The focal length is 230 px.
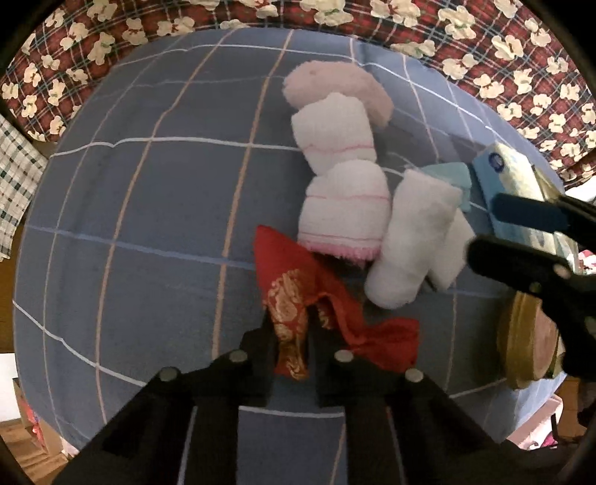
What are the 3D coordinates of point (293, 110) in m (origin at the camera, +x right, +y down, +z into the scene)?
(0.002, -0.126, 0.170)

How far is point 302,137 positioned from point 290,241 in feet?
0.195

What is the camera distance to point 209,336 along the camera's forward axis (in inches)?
4.97

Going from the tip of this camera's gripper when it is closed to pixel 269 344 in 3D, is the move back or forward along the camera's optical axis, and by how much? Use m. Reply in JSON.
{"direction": "back", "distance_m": 0.046}

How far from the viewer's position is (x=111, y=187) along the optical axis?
0.137 metres

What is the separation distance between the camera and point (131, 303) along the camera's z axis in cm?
12.2

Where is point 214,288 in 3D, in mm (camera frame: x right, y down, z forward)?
(-47, 21, 133)

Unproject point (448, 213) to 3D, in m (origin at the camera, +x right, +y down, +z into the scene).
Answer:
(0.078, -0.021, 0.093)

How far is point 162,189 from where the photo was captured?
142 millimetres

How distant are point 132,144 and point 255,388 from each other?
20.9cm

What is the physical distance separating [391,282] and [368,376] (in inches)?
2.39

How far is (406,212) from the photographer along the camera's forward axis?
97 mm

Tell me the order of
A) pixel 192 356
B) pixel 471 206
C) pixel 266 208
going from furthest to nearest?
1. pixel 471 206
2. pixel 266 208
3. pixel 192 356

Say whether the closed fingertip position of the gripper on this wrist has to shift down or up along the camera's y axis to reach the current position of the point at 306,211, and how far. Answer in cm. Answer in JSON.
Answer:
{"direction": "up", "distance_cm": 5.8}

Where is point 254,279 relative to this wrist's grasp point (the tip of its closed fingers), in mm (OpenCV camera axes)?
(-22, -20, 7)

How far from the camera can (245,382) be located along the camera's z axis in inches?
2.65

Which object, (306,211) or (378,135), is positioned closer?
(306,211)

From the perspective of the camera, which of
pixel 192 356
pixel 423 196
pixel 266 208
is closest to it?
pixel 423 196

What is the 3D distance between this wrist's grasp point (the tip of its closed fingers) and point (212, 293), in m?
0.049

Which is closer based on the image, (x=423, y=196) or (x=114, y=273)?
(x=423, y=196)

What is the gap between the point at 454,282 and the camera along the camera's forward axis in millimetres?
152

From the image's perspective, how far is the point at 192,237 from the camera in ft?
0.452

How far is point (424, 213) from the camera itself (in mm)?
93

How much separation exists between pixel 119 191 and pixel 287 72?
202mm

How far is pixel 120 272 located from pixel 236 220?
0.304 ft

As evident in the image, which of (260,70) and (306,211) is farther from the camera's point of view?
(260,70)

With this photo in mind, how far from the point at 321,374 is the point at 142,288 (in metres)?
0.124
